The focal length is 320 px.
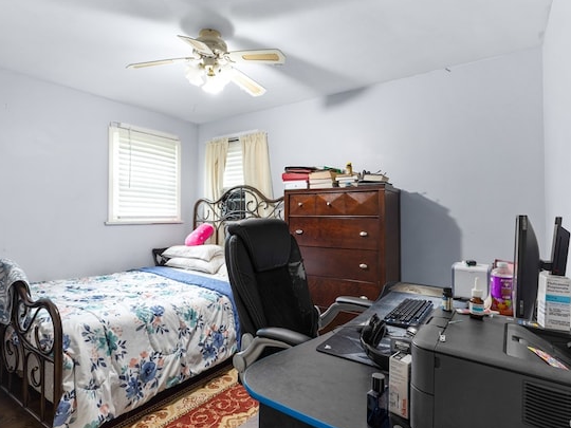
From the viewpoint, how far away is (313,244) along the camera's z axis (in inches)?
113

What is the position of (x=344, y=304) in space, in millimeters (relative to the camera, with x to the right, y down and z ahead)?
(346, 540, 1949)

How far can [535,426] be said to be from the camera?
2.01 ft

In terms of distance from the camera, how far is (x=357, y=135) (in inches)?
129

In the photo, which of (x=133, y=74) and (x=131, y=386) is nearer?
(x=131, y=386)

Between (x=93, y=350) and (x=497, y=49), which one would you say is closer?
(x=93, y=350)

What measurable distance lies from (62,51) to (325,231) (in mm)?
2552

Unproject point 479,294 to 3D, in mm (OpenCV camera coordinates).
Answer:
(689, 286, 1186)

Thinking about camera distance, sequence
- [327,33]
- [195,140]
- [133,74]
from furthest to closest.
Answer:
[195,140]
[133,74]
[327,33]

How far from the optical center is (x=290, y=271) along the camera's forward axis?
187 cm

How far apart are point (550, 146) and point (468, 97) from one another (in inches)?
31.4

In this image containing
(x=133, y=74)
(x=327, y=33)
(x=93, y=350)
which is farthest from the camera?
(x=133, y=74)

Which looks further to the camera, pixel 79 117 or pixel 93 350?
pixel 79 117

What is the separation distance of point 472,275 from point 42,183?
3651mm

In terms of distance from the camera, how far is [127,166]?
3710mm

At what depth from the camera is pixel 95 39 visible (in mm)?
2309

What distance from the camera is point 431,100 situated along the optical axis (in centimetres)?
291

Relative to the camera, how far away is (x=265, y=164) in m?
3.82

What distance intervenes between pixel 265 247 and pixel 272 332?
461 mm

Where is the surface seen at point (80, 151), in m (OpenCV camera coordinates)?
(-2.15, -0.65, 3.32)

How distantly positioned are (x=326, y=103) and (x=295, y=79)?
55cm

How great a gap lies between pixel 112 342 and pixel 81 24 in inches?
83.0

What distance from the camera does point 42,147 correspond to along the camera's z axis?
9.96 feet
